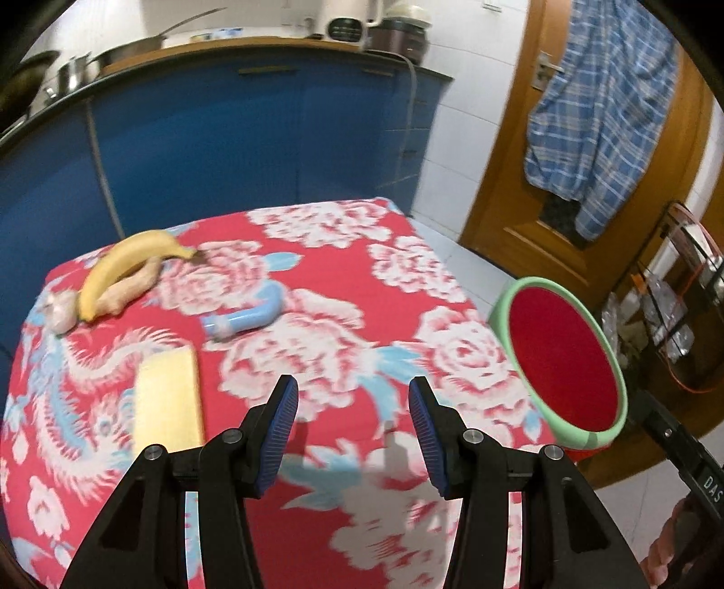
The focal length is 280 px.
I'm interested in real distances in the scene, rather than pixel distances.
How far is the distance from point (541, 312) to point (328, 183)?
68.4 centimetres

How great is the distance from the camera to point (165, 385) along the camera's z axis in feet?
0.523

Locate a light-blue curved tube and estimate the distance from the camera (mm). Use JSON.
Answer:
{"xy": [246, 317], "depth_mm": 208}

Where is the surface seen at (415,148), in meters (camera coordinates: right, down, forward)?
(0.260, -0.699, 1.050)

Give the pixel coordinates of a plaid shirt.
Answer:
(602, 104)

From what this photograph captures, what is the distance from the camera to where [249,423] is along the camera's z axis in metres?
0.084

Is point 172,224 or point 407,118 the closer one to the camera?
point 172,224

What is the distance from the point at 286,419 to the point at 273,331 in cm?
12.9

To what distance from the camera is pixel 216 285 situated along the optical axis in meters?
0.248

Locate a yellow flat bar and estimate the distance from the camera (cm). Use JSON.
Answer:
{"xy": [167, 398], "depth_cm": 15.4}

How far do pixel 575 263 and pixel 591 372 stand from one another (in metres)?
0.926

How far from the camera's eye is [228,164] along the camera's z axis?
0.495 meters

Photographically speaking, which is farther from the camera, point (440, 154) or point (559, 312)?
point (440, 154)

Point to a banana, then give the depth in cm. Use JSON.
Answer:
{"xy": [122, 267], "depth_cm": 22.4}

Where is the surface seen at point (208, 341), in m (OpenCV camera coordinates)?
(-0.121, 0.026, 0.207)

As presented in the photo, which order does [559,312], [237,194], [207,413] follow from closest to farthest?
[207,413], [559,312], [237,194]

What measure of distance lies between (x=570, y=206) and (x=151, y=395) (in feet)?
4.361

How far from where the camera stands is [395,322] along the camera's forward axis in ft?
0.801

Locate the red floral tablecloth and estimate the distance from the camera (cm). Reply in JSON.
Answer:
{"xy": [316, 281], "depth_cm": 26.6}

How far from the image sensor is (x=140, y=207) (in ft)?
1.265

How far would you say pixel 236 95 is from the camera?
39.5 cm

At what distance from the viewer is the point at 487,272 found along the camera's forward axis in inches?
48.00
